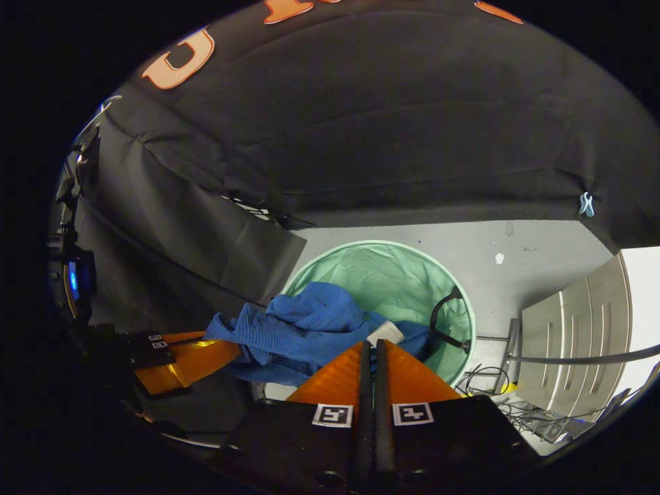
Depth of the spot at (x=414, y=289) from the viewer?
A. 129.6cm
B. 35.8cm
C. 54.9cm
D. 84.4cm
C.
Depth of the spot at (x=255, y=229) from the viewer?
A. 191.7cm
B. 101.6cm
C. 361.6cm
B.
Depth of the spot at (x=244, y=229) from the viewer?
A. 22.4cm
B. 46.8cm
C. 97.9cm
C.
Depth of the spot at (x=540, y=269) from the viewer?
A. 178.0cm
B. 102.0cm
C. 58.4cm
C.
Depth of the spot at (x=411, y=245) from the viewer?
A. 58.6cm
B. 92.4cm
B.
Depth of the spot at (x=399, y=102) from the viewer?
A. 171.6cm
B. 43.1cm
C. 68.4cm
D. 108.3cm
B.
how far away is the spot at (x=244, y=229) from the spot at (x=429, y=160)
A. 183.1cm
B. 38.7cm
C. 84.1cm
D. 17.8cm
C.
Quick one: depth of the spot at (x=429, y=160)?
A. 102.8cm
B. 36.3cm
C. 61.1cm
C.
